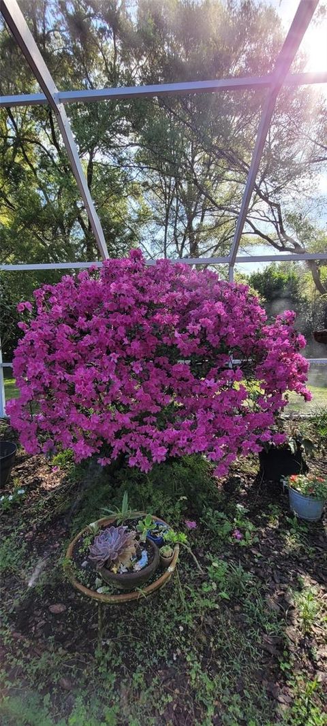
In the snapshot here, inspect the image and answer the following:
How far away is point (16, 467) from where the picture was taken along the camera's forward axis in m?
2.64

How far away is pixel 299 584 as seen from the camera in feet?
5.00

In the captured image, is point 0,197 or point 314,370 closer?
point 314,370

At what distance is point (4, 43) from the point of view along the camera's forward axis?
3832 mm

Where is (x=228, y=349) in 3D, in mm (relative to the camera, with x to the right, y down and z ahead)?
(404, -85, 2000)

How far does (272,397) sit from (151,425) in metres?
0.81

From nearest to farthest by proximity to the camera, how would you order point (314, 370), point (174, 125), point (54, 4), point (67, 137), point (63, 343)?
point (63, 343) → point (67, 137) → point (54, 4) → point (174, 125) → point (314, 370)

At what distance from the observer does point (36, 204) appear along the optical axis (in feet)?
22.6

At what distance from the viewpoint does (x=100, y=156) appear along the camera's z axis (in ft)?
18.9

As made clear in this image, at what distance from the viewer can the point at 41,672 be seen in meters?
1.15

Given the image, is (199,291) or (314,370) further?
(314,370)

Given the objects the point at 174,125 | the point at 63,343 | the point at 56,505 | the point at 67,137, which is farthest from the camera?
the point at 174,125

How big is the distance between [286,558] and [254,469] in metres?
0.90

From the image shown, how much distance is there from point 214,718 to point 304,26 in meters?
3.13

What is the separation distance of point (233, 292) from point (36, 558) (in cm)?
189

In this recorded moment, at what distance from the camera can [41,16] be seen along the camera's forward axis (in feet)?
12.1

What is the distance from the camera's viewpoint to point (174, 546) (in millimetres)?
1585

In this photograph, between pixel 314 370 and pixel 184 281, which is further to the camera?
pixel 314 370

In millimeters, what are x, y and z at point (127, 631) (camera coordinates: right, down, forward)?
(-142, 1068, 1281)

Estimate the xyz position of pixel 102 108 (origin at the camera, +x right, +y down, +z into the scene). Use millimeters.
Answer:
(-957, -4001, 5055)

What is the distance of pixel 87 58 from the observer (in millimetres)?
4645

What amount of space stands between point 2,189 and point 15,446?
22.5 ft

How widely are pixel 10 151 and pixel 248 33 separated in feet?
19.0
